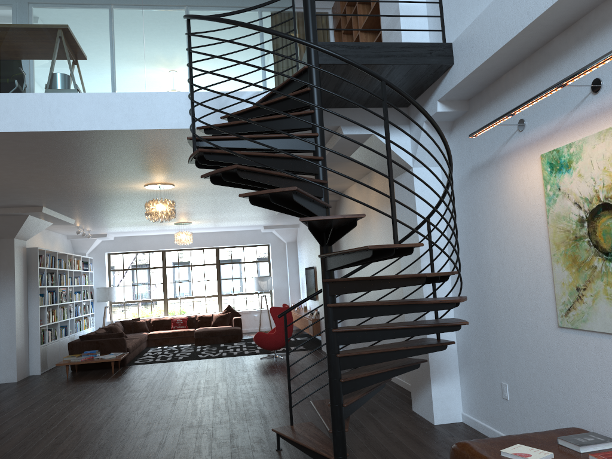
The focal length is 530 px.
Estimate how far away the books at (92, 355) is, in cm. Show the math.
Endpoints: (82, 356), (99, 354)
Actual size ≈ 33.3 cm
Size in the image = √((99 - 82)² + (356 - 354)²) = 17 px
Depth = focal length · actual size / size in the image = 530 · 33.3 / 17 = 1038.2 cm
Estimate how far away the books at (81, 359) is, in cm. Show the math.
Endpoints: (70, 360), (95, 357)
Actual size ≈ 47.2 cm
Size in the image = √((95 - 70)² + (360 - 357)²) = 25 px
Depth = focal length · actual size / size in the image = 530 · 47.2 / 25 = 1000.6 cm
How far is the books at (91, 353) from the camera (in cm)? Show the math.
Endpoints: (81, 354), (99, 353)
Actual size ≈ 34.2 cm
Size in the image = √((99 - 81)² + (354 - 353)²) = 18 px
Depth = focal length · actual size / size in the image = 530 · 34.2 / 18 = 1007.0 cm
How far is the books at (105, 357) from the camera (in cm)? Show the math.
Endpoints: (95, 357), (116, 356)
Actual size ≈ 38.4 cm
Size in the image = √((116 - 95)² + (357 - 356)²) = 21 px
Depth = focal length · actual size / size in the image = 530 · 38.4 / 21 = 969.1 cm
